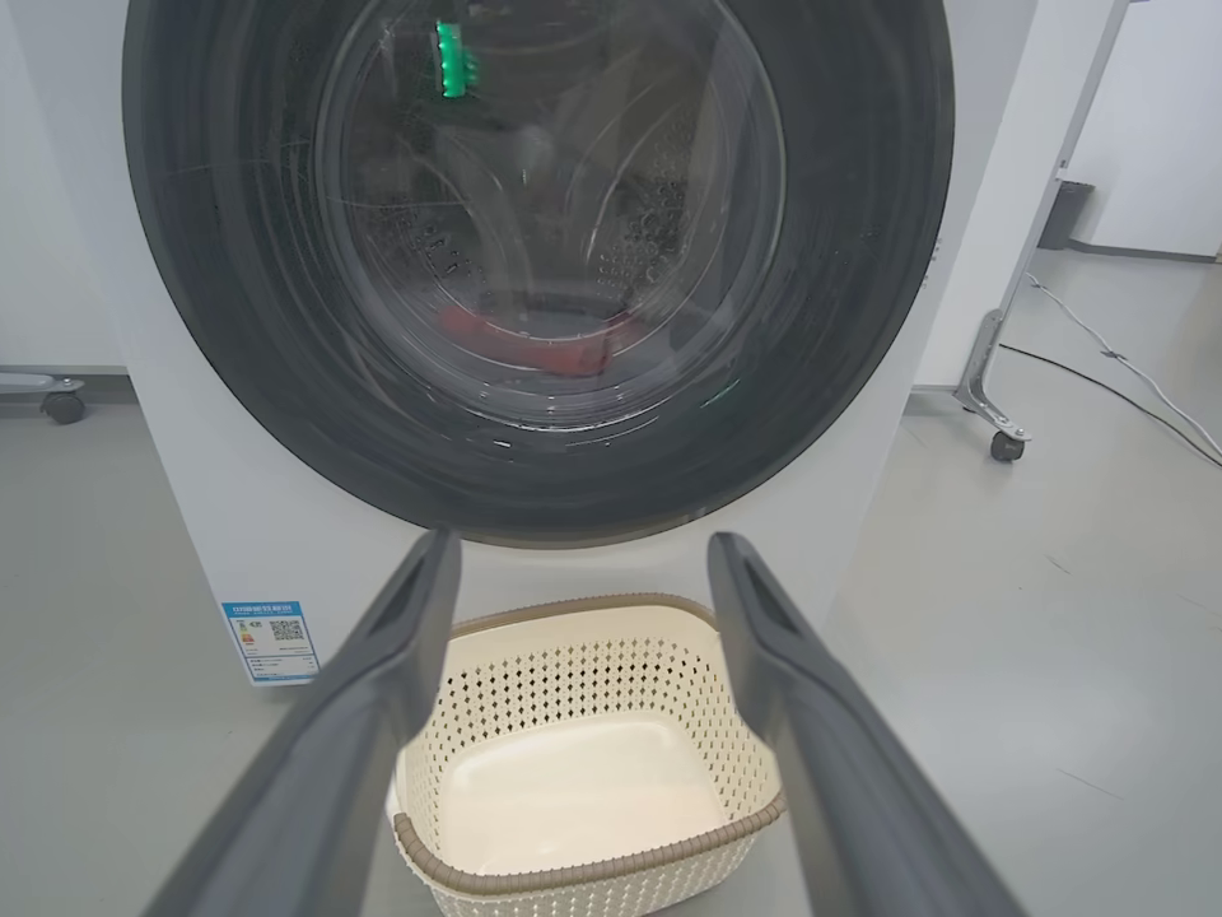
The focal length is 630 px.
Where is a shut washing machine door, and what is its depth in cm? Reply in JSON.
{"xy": [537, 241], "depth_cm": 45.4}
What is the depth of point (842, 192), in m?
0.37
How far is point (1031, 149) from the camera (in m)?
0.95
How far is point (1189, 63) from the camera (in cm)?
236.7
